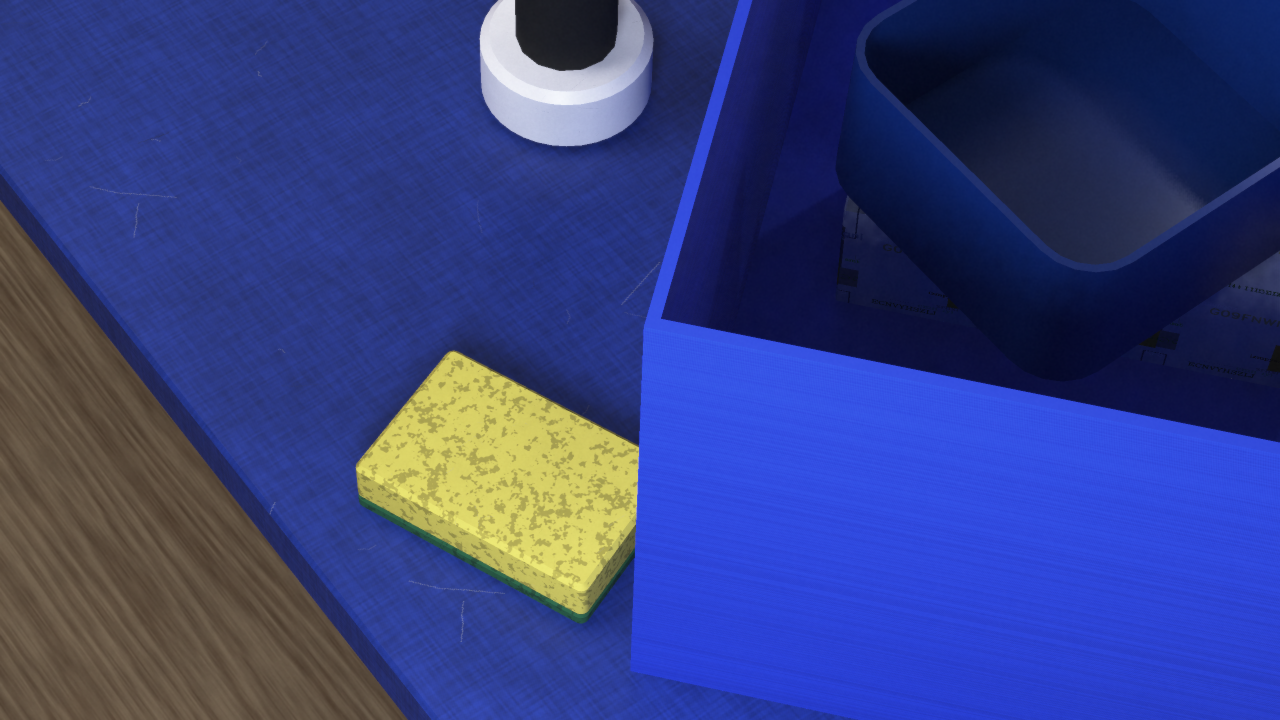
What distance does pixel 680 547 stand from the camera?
107.1 centimetres

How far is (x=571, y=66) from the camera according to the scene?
1279 millimetres

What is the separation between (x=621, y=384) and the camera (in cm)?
122.8

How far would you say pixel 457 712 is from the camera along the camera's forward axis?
1.14 metres

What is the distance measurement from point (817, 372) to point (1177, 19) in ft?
1.09

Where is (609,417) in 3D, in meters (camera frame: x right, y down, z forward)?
(-0.012, 0.023, 1.218)

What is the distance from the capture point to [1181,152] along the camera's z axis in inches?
47.01

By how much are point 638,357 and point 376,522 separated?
0.13 metres

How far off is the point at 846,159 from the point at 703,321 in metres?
0.10

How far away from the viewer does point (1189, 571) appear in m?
1.01

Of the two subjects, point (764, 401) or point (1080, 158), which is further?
point (1080, 158)

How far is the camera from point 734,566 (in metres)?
1.07

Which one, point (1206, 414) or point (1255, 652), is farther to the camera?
point (1206, 414)

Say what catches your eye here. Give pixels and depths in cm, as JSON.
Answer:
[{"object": "sponge", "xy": [508, 485], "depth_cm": 116.5}]

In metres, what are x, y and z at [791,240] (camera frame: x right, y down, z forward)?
(0.064, -0.051, 1.270)

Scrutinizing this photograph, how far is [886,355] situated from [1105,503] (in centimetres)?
25.6

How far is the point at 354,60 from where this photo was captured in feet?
4.36

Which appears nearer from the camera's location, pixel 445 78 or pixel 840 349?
pixel 840 349
